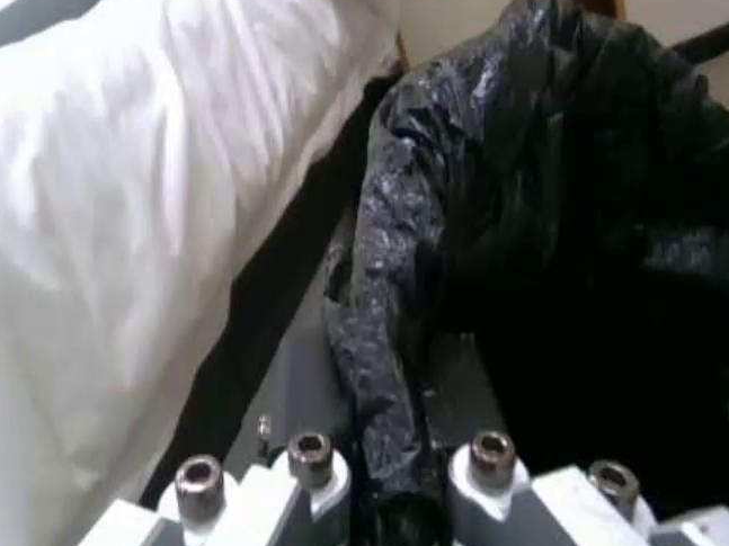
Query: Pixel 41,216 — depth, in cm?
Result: 36.4 cm
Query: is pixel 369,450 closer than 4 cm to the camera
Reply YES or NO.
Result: NO
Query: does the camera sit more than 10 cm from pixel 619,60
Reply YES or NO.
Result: YES
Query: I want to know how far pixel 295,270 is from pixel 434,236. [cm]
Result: 64.7 cm
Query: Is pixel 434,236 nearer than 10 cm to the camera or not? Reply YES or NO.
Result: NO
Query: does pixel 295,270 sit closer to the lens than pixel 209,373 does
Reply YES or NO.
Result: NO
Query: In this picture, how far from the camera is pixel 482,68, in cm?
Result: 15.4 cm
